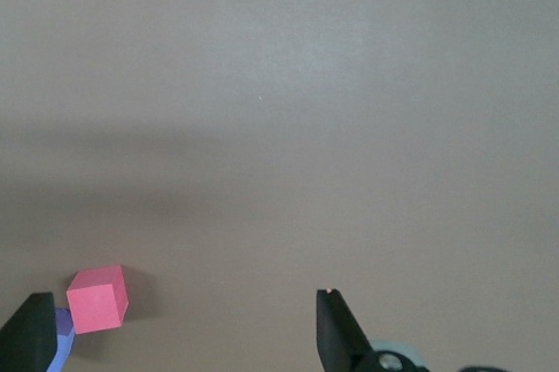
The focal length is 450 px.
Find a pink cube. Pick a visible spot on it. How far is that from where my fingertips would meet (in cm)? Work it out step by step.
Where the fingertips would meet: at (186, 296), depth ≈ 16.4 cm
Pink cube: at (96, 291), depth ≈ 55.1 cm
Forward = object depth - fingertip depth = 55.1 - 16.4 = 38.7 cm
Right of the fingertips ≈ -13.8 cm
Down from the fingertips ≈ 13.4 cm
Distance = √(forward² + right² + down²) = √(38.7² + (-13.8)² + 13.4²) = 43.2 cm
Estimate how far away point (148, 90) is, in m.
0.582
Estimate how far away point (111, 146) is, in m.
0.591
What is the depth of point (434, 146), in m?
0.587
